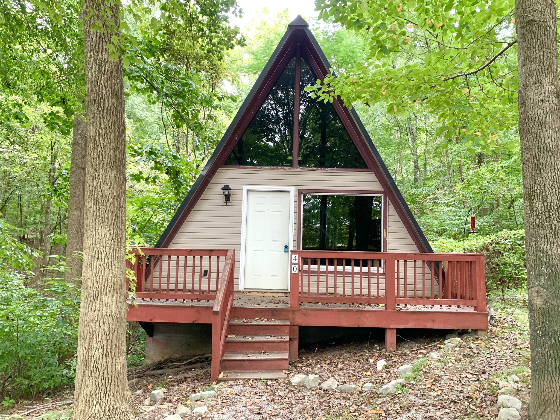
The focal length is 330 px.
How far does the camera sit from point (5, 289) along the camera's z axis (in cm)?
627

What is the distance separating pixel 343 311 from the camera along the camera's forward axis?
5.44 metres

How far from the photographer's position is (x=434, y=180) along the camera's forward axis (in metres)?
16.6

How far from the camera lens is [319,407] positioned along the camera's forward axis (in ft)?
12.0

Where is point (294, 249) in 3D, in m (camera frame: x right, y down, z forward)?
(0.29, 0.81, 6.74)

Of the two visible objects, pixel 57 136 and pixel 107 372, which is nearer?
pixel 107 372

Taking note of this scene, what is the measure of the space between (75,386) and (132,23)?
1407cm

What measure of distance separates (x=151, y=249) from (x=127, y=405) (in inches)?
104

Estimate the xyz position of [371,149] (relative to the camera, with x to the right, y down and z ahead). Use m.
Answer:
(1.80, -1.20, 6.49)

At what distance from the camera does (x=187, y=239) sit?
265 inches

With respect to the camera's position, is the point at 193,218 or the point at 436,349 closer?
the point at 436,349

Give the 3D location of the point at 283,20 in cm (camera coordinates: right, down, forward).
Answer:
(22, -1143, 1986)

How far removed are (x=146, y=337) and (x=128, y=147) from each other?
473 centimetres

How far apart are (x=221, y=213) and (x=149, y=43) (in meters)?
4.56

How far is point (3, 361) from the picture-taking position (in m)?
5.20

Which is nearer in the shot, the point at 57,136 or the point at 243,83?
the point at 57,136

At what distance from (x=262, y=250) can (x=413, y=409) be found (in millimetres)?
3985

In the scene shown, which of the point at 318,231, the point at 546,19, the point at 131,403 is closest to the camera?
the point at 546,19

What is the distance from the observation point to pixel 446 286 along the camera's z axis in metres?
5.65

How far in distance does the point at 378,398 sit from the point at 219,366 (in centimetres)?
212

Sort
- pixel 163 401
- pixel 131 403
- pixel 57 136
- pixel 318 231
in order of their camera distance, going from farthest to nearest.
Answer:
pixel 57 136 → pixel 318 231 → pixel 163 401 → pixel 131 403

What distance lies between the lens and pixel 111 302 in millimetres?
3381

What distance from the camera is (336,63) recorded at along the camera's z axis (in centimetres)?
1653
